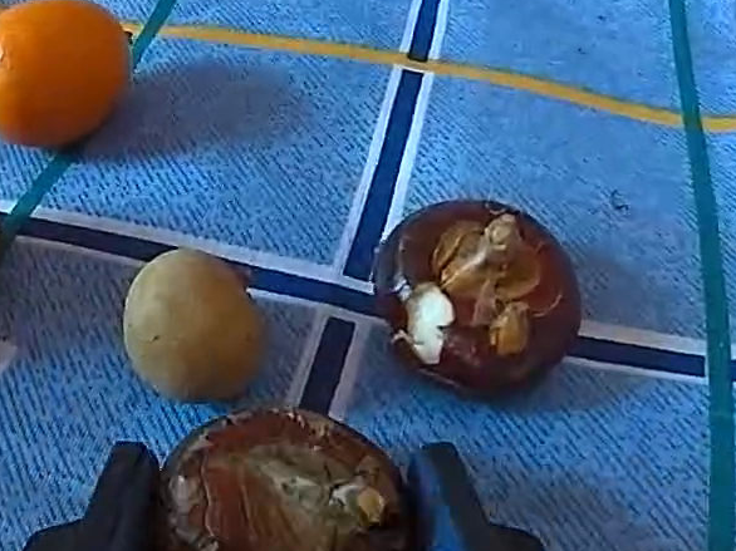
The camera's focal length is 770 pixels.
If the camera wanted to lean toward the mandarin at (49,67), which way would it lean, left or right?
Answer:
Left.
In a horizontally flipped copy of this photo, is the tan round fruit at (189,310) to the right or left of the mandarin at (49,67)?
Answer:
Left.
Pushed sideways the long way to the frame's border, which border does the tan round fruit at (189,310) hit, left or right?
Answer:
Right.
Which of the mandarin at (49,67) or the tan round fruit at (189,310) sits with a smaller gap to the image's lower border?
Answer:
The tan round fruit.
